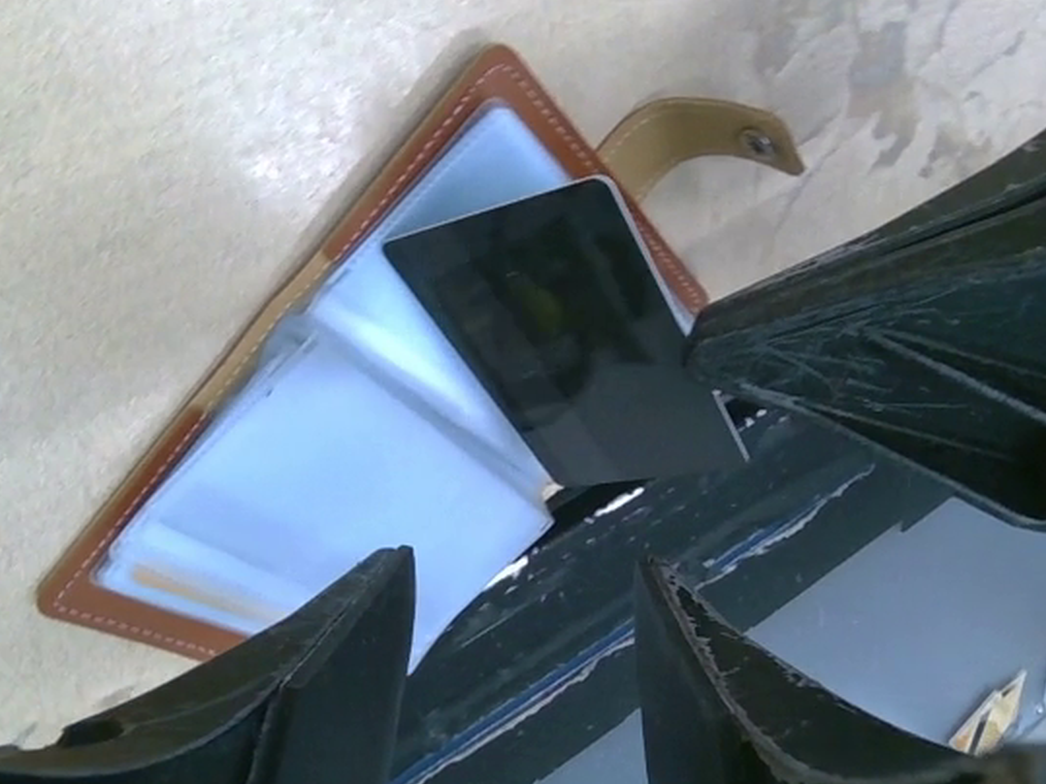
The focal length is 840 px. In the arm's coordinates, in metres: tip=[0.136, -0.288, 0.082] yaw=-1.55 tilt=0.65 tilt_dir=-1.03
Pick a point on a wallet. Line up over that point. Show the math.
Wallet: pixel (435, 484)
Spot straight below the gripper: (377, 417)
Error right in the image: about 0.013 m
Error up in the image: about -0.023 m
Image right, in the arm's axes = (cos(yaw), sin(yaw)) = (cos(-1.55), sin(-1.55)) = (0.021, -1.000)
Image up, in the arm's axes = (-sin(yaw), cos(yaw)) = (1.000, 0.021)
Move = error right * image right + error up * image up = 0.013 * (0.021, -1.000) + (-0.023) * (1.000, 0.021) = (-0.023, -0.013) m
Target = tip + move = (0.136, -0.288) + (-0.023, -0.013) = (0.113, -0.301) m
Length of the move = sqrt((-0.023)^2 + (-0.013)^2) = 0.026 m
Lined up before the move (within 0.02 m)? 0.026 >= 0.02, so no
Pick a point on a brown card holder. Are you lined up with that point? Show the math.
Brown card holder: pixel (682, 129)
Spot straight below the gripper: (377, 417)
Error right in the image: about 0.091 m
Error up in the image: about 0.055 m
Image right, in the arm's axes = (cos(yaw), sin(yaw)) = (cos(-1.55), sin(-1.55)) = (0.021, -1.000)
Image up, in the arm's axes = (-sin(yaw), cos(yaw)) = (1.000, 0.021)
Move = error right * image right + error up * image up = 0.091 * (0.021, -1.000) + 0.055 * (1.000, 0.021) = (0.057, -0.090) m
Target = tip + move = (0.136, -0.288) + (0.057, -0.090) = (0.193, -0.378) m
Length of the move = sqrt(0.057^2 + (-0.090)^2) = 0.107 m
Lined up (within 0.02 m)? 0.107 >= 0.02, so no
